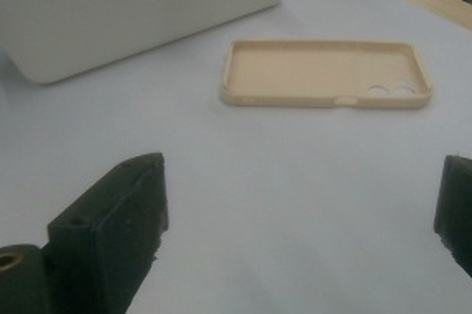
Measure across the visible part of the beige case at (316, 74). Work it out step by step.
Actual size ≈ 16.6 cm
Edges: (226, 74), (426, 74)
Apparent size = 426 - 226 = 200 px
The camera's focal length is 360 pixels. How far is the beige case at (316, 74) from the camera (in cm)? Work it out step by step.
Depth = focal length · actual size / apparent size = 360 · 16.6 / 200 = 29.9 cm
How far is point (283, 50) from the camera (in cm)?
32.8
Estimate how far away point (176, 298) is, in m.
0.183
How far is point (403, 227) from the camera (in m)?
0.208
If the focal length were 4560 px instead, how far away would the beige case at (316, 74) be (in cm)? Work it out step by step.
Depth = focal length · actual size / apparent size = 4560 · 16.6 / 200 = 378.5 cm
